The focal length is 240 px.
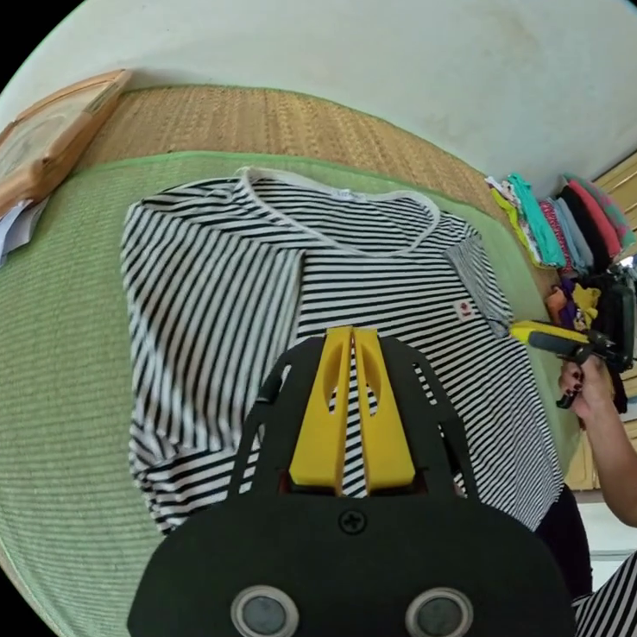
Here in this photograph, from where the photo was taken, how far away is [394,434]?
6.8 cm

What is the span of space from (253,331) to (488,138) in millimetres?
919

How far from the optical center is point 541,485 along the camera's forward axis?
23.9 centimetres

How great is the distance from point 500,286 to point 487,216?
0.262 metres

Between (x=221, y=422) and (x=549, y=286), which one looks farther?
(x=549, y=286)

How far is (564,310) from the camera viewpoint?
1.386 ft

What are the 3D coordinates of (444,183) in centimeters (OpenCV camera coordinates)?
(28.7, -33.2, 48.1)

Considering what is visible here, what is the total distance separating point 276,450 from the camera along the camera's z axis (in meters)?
0.067

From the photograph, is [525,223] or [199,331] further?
[525,223]

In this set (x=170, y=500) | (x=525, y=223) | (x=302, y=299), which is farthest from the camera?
(x=525, y=223)

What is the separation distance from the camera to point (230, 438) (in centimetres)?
16.7

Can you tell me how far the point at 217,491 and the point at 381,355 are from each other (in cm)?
16.1

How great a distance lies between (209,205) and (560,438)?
0.731 meters

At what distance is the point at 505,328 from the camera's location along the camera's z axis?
344 millimetres

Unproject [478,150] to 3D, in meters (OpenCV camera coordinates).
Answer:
(0.512, -0.589, 0.593)

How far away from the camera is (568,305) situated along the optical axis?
420 millimetres

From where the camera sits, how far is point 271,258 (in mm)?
236

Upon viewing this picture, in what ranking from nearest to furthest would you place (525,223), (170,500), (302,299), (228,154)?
(170,500) → (302,299) → (228,154) → (525,223)

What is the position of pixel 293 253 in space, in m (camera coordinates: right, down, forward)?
(-0.026, -0.066, 0.243)

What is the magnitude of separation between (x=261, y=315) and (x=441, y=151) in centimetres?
75.1

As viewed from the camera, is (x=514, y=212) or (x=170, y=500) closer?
(x=170, y=500)

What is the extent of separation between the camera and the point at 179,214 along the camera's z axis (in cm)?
21.4

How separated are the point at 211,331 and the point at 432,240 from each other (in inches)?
13.15
